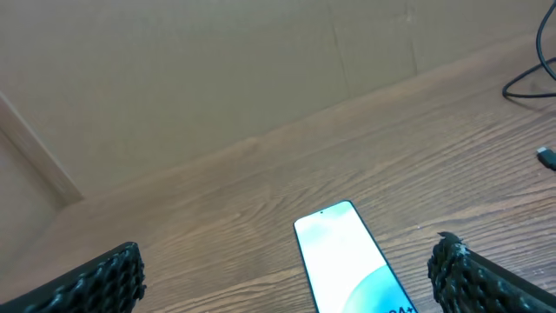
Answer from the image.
Operator: what correction lines the end effector up with the phone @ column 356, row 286? horizontal and vertical
Robot: Right 6.9 cm and down 13.8 cm.
